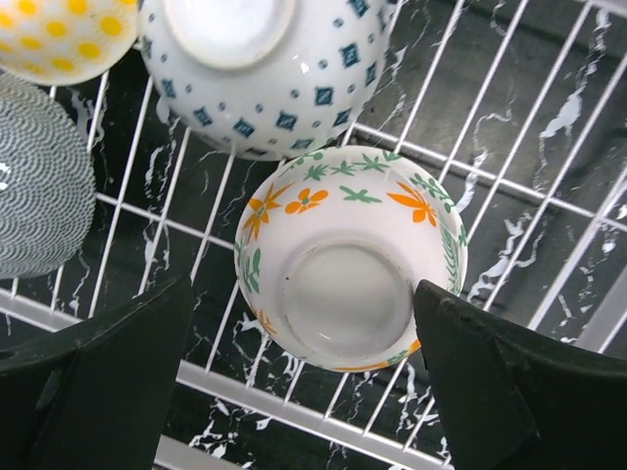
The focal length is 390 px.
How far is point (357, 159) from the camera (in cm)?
15.6
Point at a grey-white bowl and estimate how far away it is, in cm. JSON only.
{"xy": [39, 187], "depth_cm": 18.4}
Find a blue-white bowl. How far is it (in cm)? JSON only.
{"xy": [285, 88], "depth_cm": 14.7}
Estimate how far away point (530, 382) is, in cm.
7.0
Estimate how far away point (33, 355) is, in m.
0.073
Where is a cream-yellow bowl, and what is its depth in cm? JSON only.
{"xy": [59, 40], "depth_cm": 17.4}
